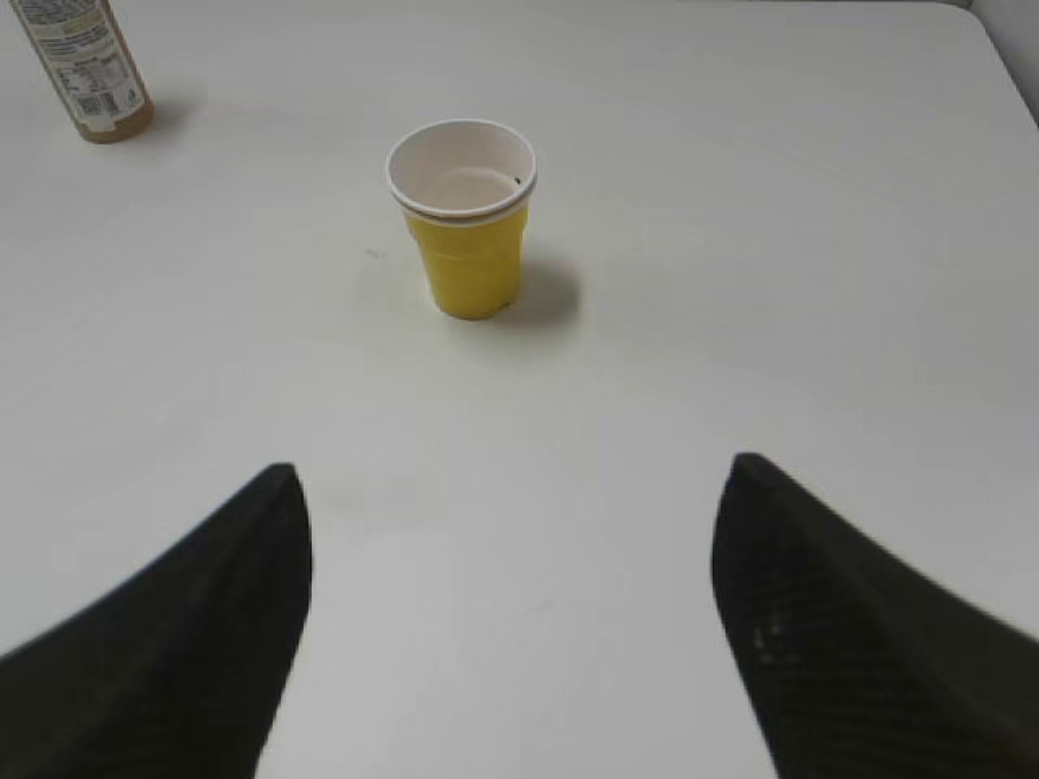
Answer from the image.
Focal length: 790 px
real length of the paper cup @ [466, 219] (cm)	9.6
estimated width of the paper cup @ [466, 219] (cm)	5.8
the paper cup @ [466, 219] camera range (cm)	35.0
